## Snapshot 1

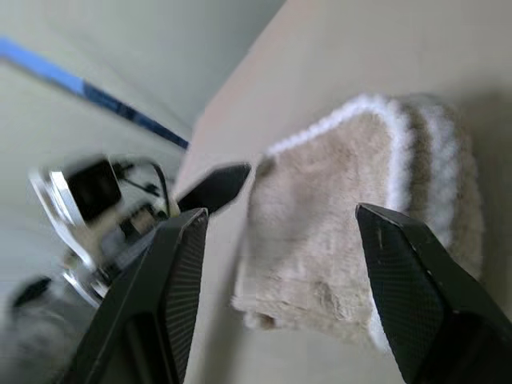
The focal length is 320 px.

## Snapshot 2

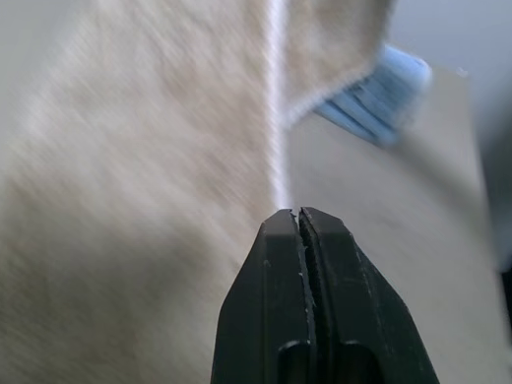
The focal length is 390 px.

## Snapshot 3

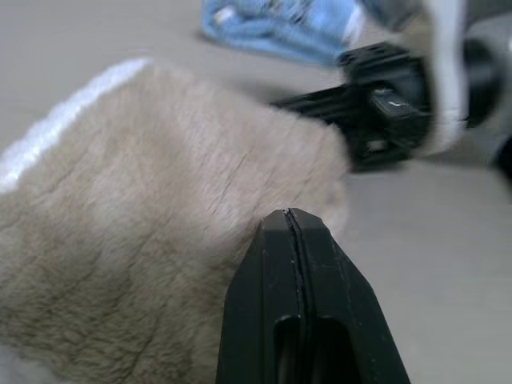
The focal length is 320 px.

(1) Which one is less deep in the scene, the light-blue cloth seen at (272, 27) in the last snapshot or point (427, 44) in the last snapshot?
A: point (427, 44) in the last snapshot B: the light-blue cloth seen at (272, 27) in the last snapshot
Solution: A
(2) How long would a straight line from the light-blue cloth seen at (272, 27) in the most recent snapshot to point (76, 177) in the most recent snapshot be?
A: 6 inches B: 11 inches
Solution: B
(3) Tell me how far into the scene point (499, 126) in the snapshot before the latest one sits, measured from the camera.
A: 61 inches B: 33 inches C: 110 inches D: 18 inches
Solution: B
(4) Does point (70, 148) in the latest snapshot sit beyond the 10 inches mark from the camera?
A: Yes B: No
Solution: B
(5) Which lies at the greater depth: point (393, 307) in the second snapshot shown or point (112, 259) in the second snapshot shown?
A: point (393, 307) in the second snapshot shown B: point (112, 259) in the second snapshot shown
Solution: B
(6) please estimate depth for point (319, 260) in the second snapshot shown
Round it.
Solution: 3 inches.
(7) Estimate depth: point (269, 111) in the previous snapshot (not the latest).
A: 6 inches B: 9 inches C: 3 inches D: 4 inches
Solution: A
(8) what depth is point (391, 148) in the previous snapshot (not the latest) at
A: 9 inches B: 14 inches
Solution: B
